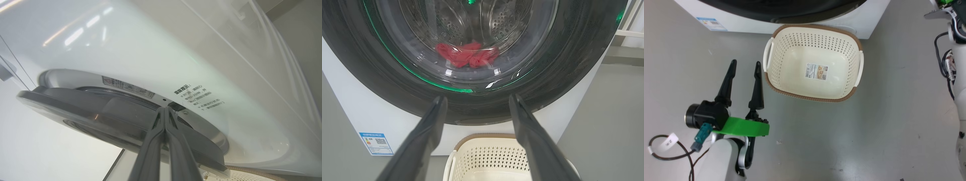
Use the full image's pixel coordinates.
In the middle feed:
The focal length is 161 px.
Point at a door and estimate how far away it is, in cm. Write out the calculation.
Pixel: (339, 39)
Edges: (326, 41), (610, 41)
Span in the image = 610 − 326 = 284 px
Actual span ≈ 47.0 cm
Distance = focal length × actual span ÷ span in the image = 161 × 47.0 ÷ 284 = 26.6 cm
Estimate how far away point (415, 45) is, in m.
0.34
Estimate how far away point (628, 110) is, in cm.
82.0
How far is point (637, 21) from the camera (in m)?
1.33
